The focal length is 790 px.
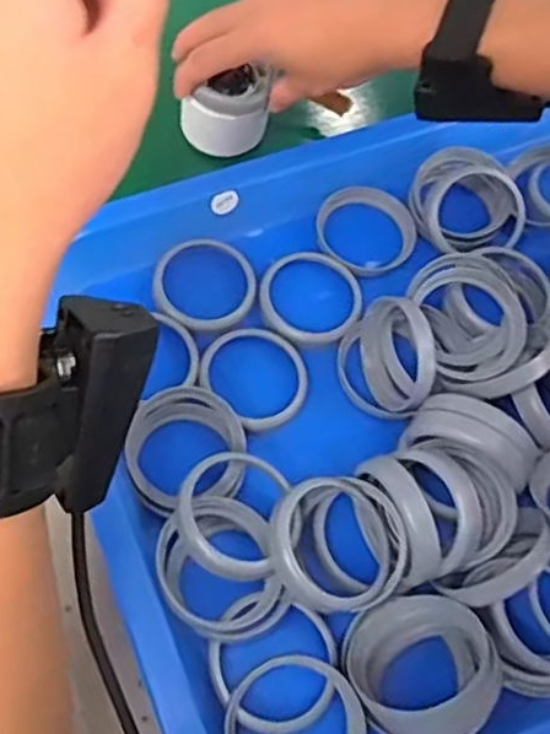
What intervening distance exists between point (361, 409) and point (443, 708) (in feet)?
0.478

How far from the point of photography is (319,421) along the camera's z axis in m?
0.427

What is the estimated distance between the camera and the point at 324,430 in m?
0.426

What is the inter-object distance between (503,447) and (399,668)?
11.2 cm

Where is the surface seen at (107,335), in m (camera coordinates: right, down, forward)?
(-0.054, -0.010, 0.251)

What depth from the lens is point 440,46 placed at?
0.383 meters

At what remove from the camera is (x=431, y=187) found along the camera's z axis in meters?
0.493

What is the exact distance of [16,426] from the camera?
20.9 centimetres

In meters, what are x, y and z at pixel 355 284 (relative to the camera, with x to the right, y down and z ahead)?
(0.046, -0.049, 0.459)

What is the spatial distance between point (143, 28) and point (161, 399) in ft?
0.740

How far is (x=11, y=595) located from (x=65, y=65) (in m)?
0.158

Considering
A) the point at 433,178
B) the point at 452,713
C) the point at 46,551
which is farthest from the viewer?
the point at 433,178

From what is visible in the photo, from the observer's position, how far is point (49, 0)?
0.176 metres

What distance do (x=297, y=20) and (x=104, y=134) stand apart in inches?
10.82

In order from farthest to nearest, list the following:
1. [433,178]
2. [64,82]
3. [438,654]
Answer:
[433,178]
[438,654]
[64,82]

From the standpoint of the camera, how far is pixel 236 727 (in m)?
0.355

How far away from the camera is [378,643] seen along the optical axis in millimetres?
375

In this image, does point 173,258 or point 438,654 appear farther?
point 173,258

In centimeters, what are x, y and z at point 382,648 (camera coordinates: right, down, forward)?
(4.7, 12.4, 37.4)

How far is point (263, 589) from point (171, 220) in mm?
205

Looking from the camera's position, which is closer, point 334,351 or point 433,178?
point 334,351

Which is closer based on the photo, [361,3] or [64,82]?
[64,82]

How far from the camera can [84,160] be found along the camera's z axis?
193mm
